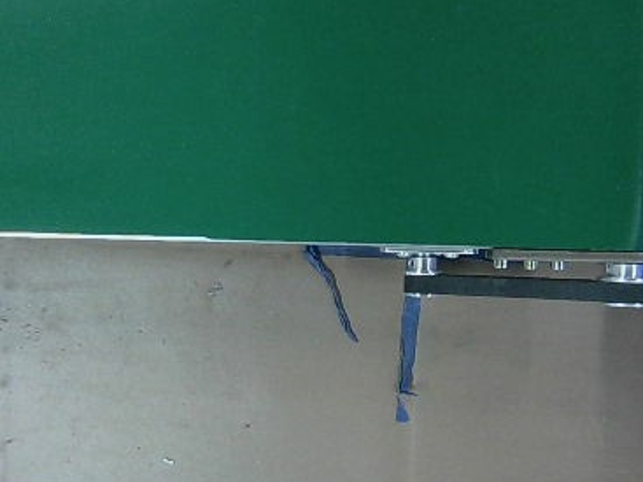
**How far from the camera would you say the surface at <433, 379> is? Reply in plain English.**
Around 19.0in.

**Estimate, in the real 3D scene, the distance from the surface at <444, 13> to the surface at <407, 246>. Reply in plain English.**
4.6in or so.

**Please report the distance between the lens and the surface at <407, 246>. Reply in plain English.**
Estimated at 16.0in.

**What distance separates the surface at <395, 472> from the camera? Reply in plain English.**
19.1in from the camera.

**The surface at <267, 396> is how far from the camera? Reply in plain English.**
19.2in from the camera.

